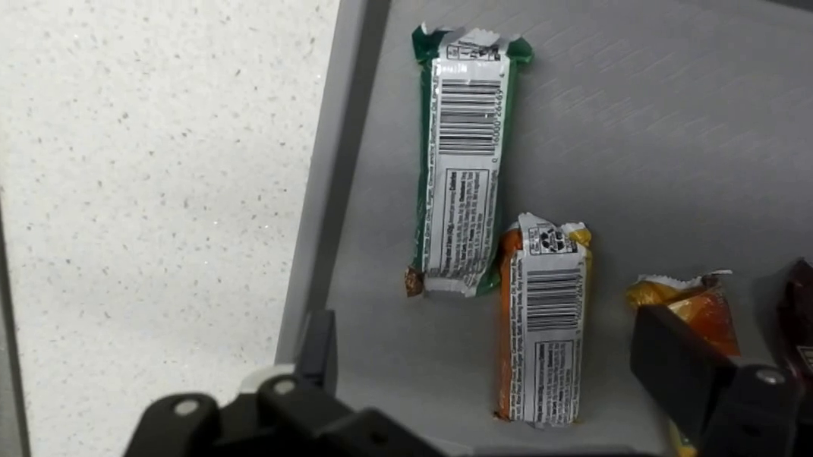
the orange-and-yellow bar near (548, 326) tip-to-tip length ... 10.8 cm
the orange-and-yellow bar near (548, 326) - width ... 4.0 cm
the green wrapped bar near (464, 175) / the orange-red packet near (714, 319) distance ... 13.8 cm
